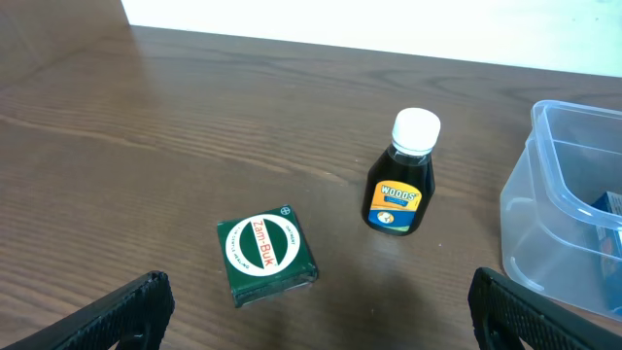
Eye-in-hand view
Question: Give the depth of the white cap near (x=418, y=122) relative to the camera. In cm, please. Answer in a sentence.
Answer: The depth of the white cap near (x=418, y=122) is 21.5 centimeters.

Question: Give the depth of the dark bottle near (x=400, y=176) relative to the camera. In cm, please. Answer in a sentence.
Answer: The depth of the dark bottle near (x=400, y=176) is 23.6 centimeters.

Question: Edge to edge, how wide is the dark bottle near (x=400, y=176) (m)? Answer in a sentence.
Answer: The physical width of the dark bottle near (x=400, y=176) comes out to 0.046 meters.

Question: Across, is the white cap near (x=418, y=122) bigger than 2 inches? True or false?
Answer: False

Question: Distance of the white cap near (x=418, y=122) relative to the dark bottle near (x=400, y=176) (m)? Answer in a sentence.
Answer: Taking depth into account, the dark bottle near (x=400, y=176) and the white cap near (x=418, y=122) are 0.043 meters apart.

